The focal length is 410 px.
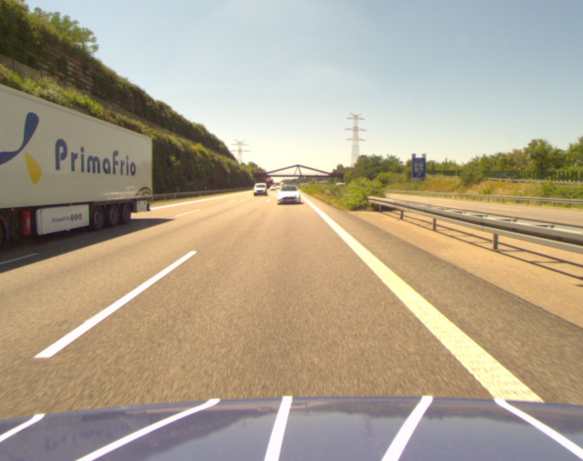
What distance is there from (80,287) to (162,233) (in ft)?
24.1

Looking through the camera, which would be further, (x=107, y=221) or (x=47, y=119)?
(x=107, y=221)

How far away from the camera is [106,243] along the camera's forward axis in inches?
482

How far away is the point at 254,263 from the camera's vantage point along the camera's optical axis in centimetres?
884

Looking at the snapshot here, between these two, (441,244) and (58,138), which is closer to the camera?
(441,244)

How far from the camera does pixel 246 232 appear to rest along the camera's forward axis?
14.4m

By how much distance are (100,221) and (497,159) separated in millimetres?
77523

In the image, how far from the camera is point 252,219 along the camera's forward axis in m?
19.3

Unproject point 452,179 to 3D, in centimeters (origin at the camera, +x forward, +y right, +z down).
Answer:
(7216, 2825, -907)

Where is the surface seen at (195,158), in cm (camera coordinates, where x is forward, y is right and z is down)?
(7165, -1685, -1281)

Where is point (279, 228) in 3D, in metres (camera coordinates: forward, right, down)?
(15.18, -0.46, -0.10)

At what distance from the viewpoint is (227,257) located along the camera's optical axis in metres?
9.66

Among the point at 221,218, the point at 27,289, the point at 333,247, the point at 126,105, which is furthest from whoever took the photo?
the point at 126,105

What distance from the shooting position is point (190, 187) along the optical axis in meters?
65.5

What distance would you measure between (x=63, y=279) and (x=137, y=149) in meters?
11.7

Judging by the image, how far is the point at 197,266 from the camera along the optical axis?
28.6ft

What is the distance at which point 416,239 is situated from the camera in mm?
11922

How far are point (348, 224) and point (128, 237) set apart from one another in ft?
26.2

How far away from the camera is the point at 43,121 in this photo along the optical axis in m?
11.2

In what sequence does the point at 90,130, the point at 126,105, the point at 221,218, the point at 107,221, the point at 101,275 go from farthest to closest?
the point at 126,105 > the point at 221,218 > the point at 107,221 > the point at 90,130 > the point at 101,275

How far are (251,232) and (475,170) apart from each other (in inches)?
2260

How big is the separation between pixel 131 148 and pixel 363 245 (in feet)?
38.1

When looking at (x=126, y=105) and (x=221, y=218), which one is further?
(x=126, y=105)
